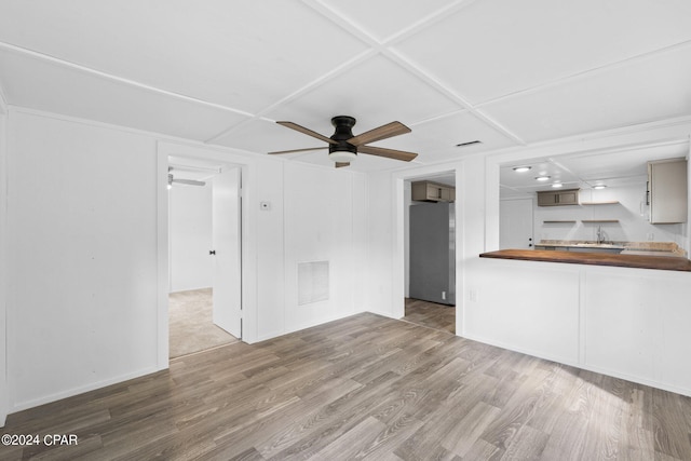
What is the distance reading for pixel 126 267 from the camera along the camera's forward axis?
2.83 meters

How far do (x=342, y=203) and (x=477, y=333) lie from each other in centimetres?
256

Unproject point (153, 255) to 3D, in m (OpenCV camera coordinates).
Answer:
(-1.88, 0.24, 2.99)

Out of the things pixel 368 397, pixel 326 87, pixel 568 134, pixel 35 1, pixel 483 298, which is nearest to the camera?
pixel 35 1

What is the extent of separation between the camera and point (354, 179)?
489 cm

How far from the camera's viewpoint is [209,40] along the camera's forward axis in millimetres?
1504

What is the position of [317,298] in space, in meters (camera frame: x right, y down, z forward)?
(-0.40, 0.99, 4.43)

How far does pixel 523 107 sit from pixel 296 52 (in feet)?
5.73

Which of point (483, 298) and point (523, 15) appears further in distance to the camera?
point (483, 298)

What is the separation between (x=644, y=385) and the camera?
2643 millimetres

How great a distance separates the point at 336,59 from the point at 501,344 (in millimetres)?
3442

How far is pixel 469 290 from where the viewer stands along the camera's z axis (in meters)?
3.80

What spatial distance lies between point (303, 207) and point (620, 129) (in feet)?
11.3

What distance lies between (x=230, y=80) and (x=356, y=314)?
384cm

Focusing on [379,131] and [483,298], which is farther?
[483,298]

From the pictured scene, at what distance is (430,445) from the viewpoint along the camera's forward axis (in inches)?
76.5

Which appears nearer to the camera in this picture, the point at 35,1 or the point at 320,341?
the point at 35,1

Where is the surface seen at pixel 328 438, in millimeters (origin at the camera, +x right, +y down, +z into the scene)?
(-110, 1371, 2010)

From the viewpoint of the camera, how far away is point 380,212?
4820 mm

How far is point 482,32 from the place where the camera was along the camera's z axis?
56.3 inches

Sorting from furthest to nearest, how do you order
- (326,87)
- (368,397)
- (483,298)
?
1. (483,298)
2. (368,397)
3. (326,87)

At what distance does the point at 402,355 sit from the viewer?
329cm

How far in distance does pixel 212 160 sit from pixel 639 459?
13.7 feet
